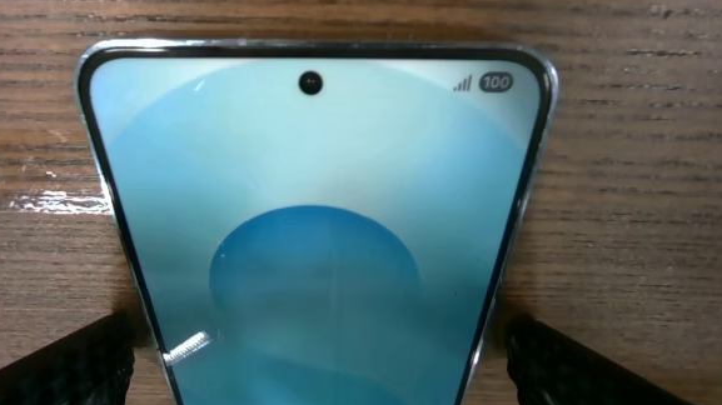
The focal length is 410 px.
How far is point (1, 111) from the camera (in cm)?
7.0
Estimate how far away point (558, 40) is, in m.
0.064
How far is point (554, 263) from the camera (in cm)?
8.7
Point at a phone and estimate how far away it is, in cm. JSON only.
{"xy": [317, 164], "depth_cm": 6.5}
